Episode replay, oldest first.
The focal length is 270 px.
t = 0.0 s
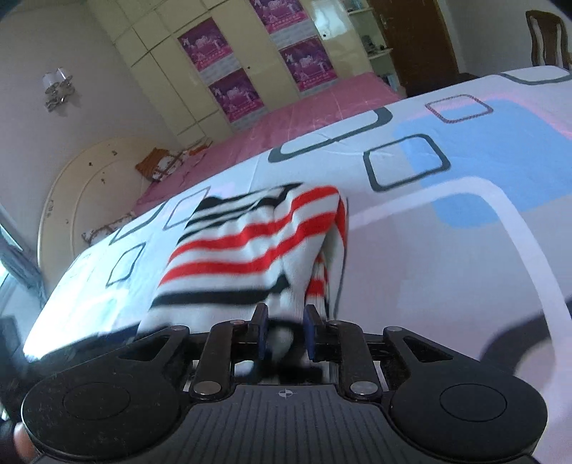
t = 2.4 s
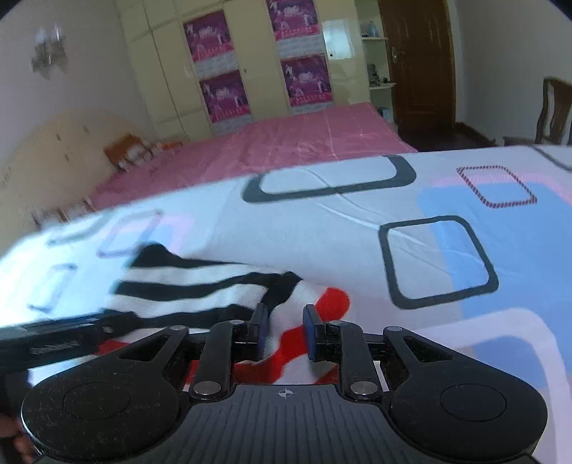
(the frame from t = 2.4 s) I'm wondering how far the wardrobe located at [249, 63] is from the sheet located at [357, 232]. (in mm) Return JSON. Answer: {"estimate_mm": 2227}
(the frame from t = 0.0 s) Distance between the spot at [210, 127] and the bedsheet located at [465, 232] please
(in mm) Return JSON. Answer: {"estimate_mm": 2651}
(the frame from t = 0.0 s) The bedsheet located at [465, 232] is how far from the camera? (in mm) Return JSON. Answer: {"estimate_mm": 200}
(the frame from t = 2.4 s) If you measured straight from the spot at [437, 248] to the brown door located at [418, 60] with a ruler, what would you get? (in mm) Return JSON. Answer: {"estimate_mm": 2903}
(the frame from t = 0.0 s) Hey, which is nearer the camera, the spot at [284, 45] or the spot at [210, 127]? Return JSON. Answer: {"estimate": "spot at [284, 45]"}
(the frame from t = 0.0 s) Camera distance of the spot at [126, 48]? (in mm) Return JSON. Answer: {"estimate_mm": 1680}
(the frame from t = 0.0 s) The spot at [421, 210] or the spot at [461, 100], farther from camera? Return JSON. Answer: {"estimate": "spot at [461, 100]"}
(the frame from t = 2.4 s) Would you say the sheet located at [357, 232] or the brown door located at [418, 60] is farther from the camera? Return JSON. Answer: {"estimate": "brown door"}
